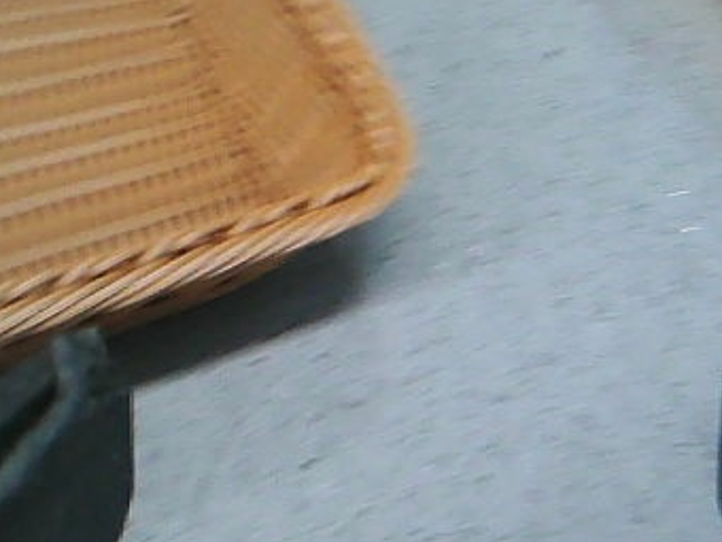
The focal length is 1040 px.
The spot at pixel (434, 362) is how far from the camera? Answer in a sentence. From the viewpoint of this photo, the spot at pixel (434, 362) is 34.7 centimeters away.
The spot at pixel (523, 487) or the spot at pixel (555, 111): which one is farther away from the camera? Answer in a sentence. Between the spot at pixel (523, 487) and the spot at pixel (555, 111), the object deeper in the scene is the spot at pixel (555, 111).
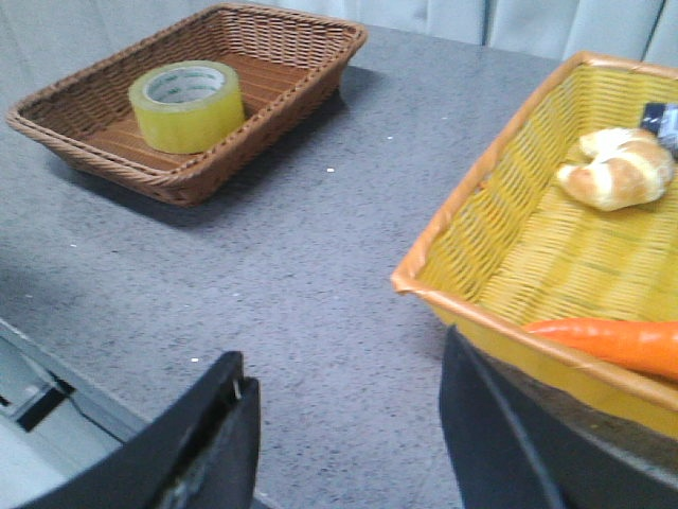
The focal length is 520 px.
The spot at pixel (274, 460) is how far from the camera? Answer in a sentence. From the viewpoint of this photo, the spot at pixel (274, 460) is 31.8 centimeters away.
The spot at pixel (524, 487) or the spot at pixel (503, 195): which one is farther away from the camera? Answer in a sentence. Between the spot at pixel (524, 487) and the spot at pixel (503, 195), the object deeper in the scene is the spot at pixel (503, 195).
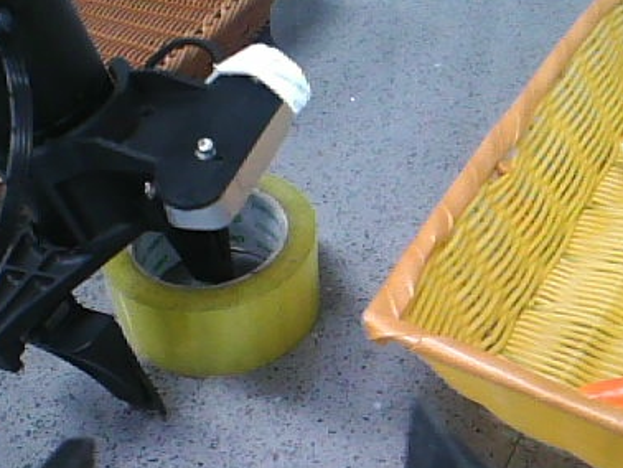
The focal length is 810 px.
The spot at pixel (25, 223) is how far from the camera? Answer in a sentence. From the viewpoint of this photo, the spot at pixel (25, 223) is 31.8 centimeters away.
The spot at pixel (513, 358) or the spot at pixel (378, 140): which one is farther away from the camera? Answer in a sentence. Between the spot at pixel (513, 358) and the spot at pixel (378, 140), the object deeper in the scene is the spot at pixel (378, 140).
